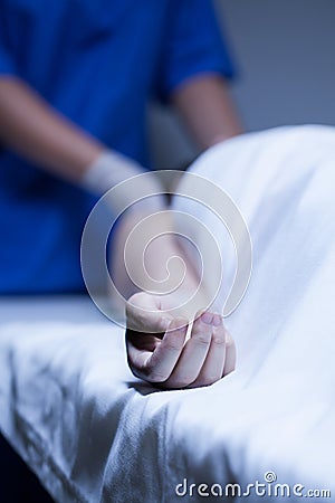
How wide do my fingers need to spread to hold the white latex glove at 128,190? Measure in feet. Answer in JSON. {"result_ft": 0.3}
